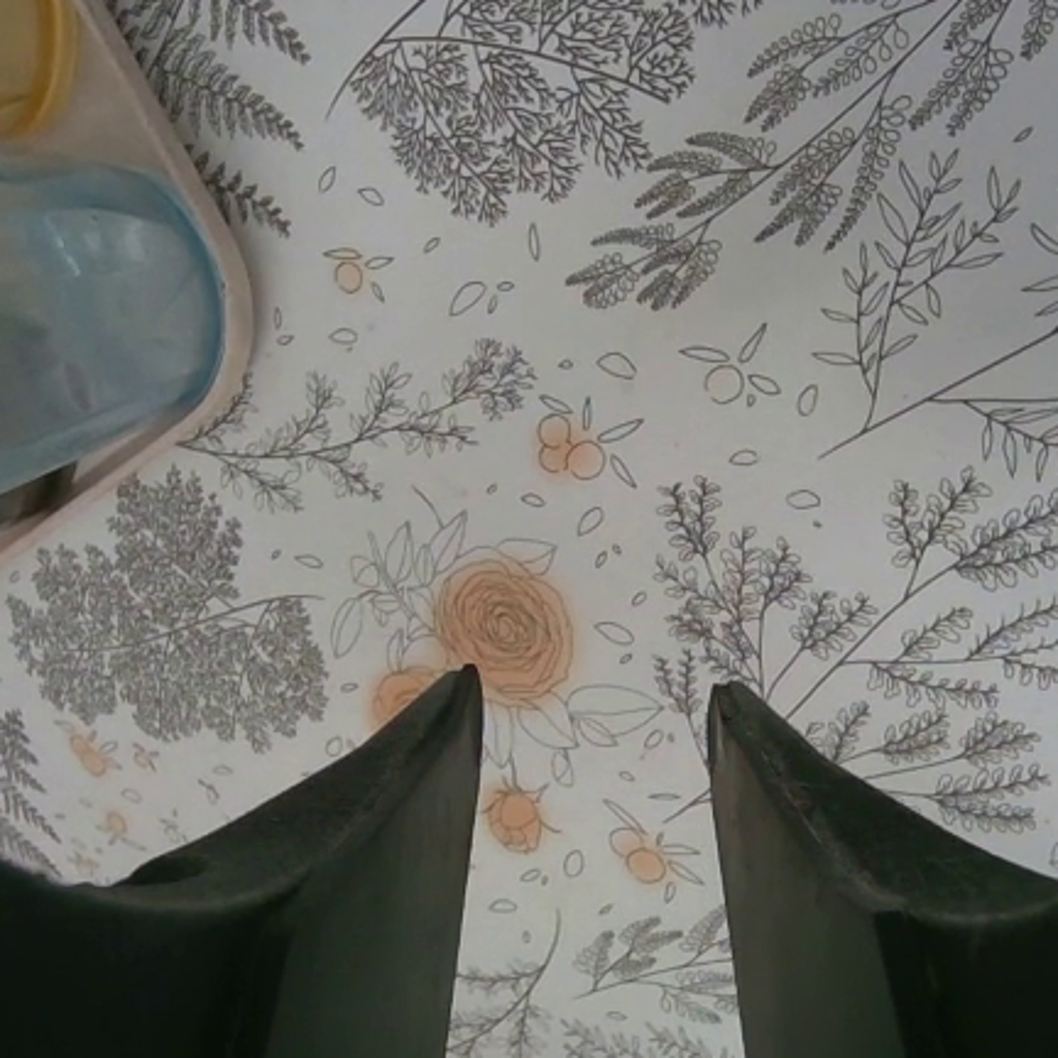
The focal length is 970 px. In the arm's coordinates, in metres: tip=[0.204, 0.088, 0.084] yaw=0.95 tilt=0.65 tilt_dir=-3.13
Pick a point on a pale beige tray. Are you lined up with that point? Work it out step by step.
Pale beige tray: at (113, 121)
Spot straight below the gripper: (736, 556)
Offset right in the image ≈ -0.151 m
Offset up in the image ≈ 0.091 m
Image right, in the arm's axes = (cos(yaw), sin(yaw)) = (cos(0.95), sin(0.95)) = (0.582, 0.813)
Image up, in the arm's axes = (-sin(yaw), cos(yaw)) = (-0.813, 0.582)
Move = offset right × image right + offset up × image up = -0.151 × (0.582, 0.813) + 0.091 × (-0.813, 0.582) = (-0.162, -0.070) m
Goal = tip + move = (0.204, 0.088) + (-0.162, -0.070) = (0.042, 0.018) m
Length of the move = √((-0.162)² + (-0.070)²) = 0.176 m
Lined up (within 0.02 m)? 0.176 ≥ 0.02, so no
